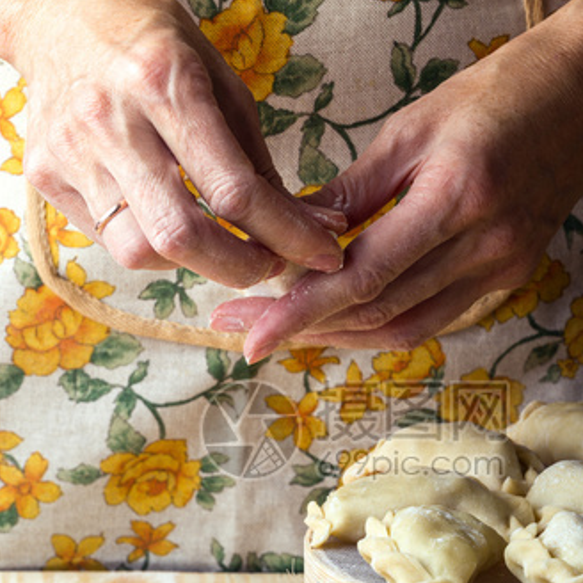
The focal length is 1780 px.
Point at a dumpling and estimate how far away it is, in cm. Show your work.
Location: (411, 495)
Edge pixels: (308, 509), (525, 500)
Apparent span = √((525 - 308)² + (509 - 500)²) = 217 px
Real span ≈ 9.0 cm
Distance from the camera = focal length × real span / apparent span = 1780 × 9.0 / 217 = 73.8 cm
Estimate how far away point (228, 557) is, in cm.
95.3
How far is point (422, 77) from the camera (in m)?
0.882
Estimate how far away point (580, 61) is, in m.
0.803
